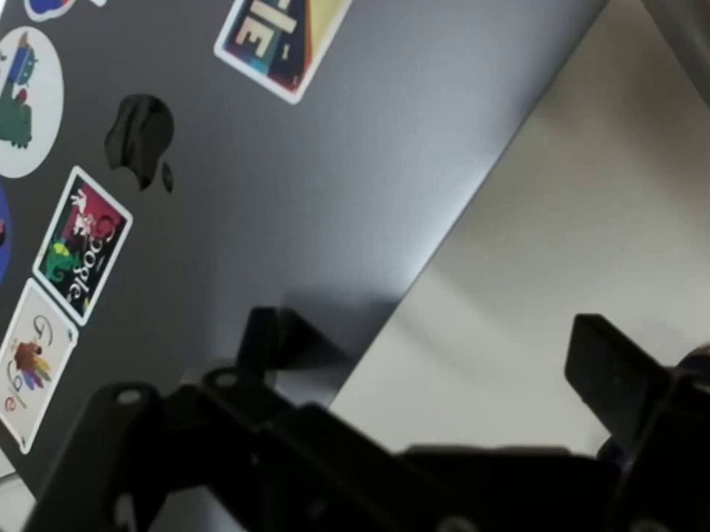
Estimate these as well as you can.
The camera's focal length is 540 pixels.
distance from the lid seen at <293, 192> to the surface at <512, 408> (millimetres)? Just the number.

330

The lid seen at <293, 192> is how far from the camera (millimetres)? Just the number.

152

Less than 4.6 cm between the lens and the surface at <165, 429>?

No

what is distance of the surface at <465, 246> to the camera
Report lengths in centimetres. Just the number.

34.4

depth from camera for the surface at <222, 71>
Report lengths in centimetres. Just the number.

16.3

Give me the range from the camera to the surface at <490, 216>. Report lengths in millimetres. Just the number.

339

